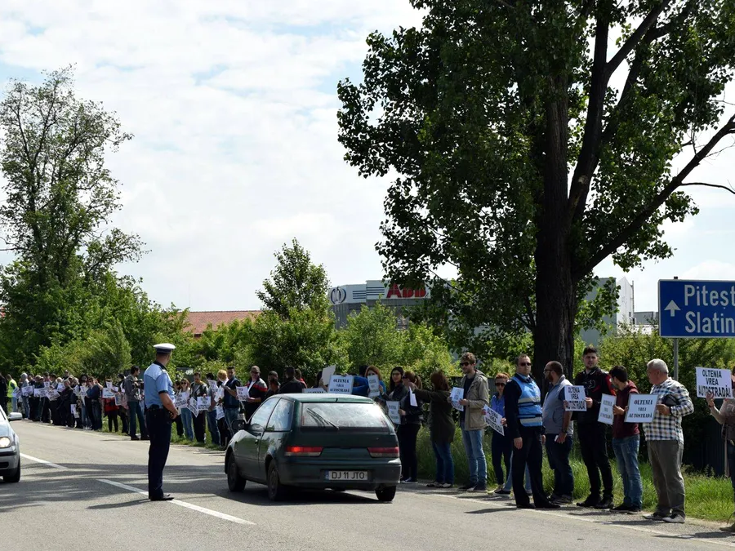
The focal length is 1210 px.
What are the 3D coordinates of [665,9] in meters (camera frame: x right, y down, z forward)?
(6.04, -5.39, 24.37)

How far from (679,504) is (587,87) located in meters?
13.3

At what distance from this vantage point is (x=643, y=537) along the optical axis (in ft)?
41.4

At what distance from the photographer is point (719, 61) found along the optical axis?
23.8 metres

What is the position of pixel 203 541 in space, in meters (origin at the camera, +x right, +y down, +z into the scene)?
(-1.58, 2.57, 11.70)

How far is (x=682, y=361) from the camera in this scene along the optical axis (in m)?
26.4

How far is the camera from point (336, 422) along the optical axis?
15.5 meters

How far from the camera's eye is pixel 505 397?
1612 centimetres

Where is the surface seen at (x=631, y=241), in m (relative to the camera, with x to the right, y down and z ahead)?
(5.48, -0.71, 24.99)

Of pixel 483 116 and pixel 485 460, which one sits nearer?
pixel 485 460

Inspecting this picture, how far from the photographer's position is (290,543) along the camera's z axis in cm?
1150

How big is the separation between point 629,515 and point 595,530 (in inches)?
80.0

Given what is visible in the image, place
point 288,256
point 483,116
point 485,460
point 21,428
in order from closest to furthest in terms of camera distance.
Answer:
point 485,460
point 483,116
point 21,428
point 288,256

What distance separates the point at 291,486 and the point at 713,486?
577 cm

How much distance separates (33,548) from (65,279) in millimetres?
62030

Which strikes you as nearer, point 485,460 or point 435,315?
point 485,460

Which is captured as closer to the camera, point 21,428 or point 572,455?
point 572,455

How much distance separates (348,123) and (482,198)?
16.2ft

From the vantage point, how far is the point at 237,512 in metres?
14.3

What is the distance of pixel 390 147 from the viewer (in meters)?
26.4

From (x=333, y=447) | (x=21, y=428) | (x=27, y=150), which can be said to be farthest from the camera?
(x=27, y=150)

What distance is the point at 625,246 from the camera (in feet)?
82.9

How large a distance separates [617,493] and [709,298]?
3127 millimetres
